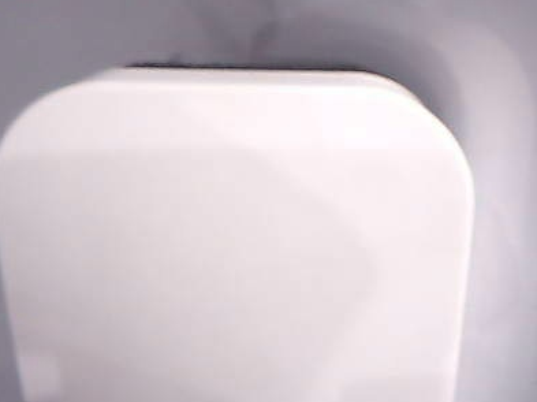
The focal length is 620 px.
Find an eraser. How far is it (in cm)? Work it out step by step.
Location: (234, 286)
Endpoints: (6, 300), (465, 300)
Apparent span = 465 - 6 = 459 px
Actual span ≈ 6.2 cm
Distance from the camera = focal length × actual span / apparent span = 620 × 6.2 / 459 = 8.4 cm
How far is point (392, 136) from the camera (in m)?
0.075
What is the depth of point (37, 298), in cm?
8.3
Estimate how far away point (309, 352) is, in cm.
8.7
